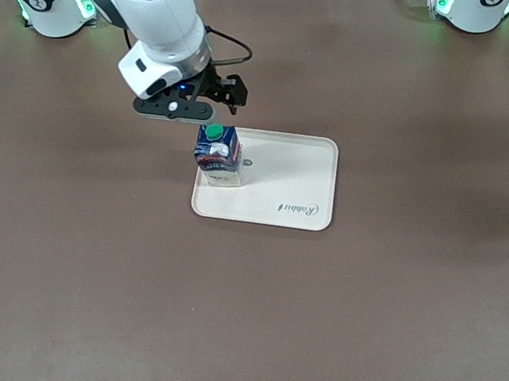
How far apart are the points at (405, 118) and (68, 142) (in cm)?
78.5
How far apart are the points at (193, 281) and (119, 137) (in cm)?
38.3
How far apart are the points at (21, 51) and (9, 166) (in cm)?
31.5
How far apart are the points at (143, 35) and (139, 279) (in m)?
0.60
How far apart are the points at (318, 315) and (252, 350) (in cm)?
14.7
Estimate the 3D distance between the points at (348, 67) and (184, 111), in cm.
64.4
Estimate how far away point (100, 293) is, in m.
1.06
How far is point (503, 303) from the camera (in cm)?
103.5
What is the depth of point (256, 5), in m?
1.29
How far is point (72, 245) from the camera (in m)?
1.10
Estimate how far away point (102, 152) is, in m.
1.17
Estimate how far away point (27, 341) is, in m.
1.03
